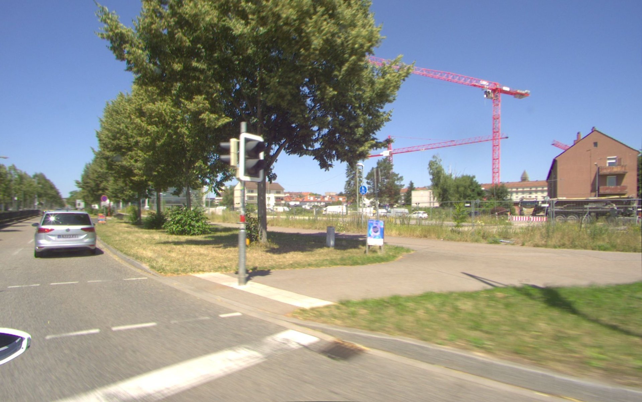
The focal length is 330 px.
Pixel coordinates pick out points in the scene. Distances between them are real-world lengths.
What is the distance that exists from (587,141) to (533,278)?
183 feet

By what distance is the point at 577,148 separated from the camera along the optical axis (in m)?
50.4

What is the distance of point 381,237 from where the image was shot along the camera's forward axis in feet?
61.5

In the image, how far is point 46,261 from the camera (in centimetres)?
1058

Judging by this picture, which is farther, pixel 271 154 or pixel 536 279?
pixel 271 154

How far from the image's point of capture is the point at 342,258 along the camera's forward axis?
35.0 feet

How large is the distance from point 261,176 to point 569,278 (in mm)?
10934

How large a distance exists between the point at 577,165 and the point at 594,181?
306 cm

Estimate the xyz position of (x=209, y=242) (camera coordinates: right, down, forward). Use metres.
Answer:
(-5.47, 1.65, 16.03)

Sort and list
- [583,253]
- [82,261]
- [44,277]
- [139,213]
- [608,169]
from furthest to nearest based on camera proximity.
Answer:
[608,169] → [139,213] → [583,253] → [82,261] → [44,277]

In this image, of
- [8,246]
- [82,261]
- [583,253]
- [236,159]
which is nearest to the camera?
[236,159]

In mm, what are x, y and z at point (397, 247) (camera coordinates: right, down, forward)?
(3126, 1604, 13501)

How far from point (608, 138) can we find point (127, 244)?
204 feet

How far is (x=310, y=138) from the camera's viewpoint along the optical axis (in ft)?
49.4

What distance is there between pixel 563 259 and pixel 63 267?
1526 cm

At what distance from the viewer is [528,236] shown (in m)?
14.1

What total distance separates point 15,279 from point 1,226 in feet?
91.5

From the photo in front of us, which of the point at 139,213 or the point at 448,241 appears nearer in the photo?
the point at 448,241

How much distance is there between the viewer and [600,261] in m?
10.1

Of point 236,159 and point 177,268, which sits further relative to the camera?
point 177,268

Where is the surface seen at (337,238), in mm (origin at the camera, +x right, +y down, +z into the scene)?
(851, 1593, 17390)

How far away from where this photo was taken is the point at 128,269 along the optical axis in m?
9.27

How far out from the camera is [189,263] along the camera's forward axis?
32.4 ft
